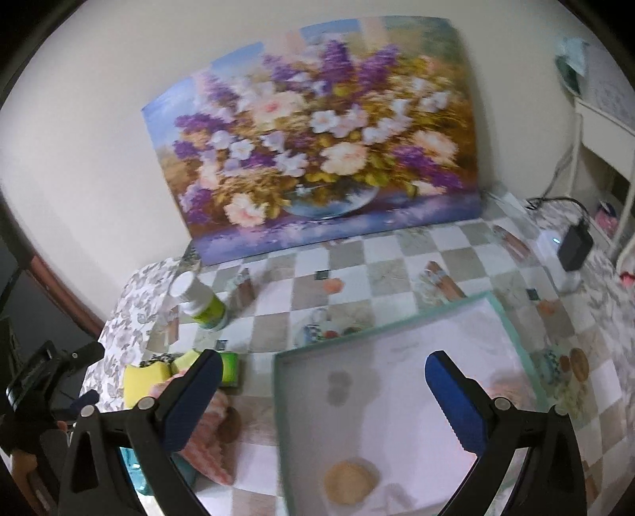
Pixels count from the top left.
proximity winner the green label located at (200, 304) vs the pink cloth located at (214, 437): the pink cloth
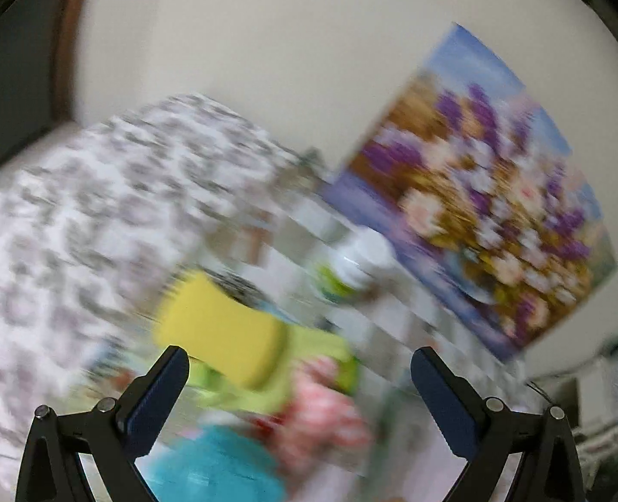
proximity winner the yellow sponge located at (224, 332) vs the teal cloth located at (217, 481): the teal cloth
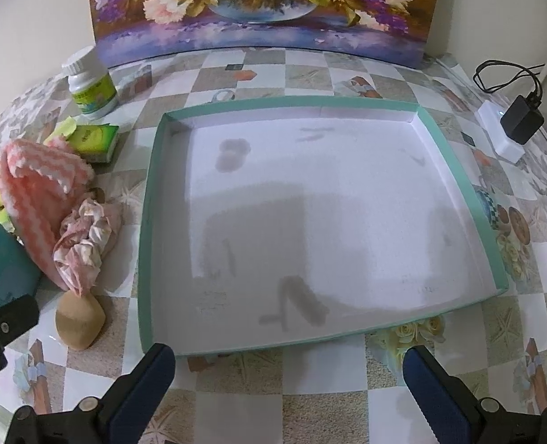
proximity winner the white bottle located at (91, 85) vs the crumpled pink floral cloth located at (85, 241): the crumpled pink floral cloth
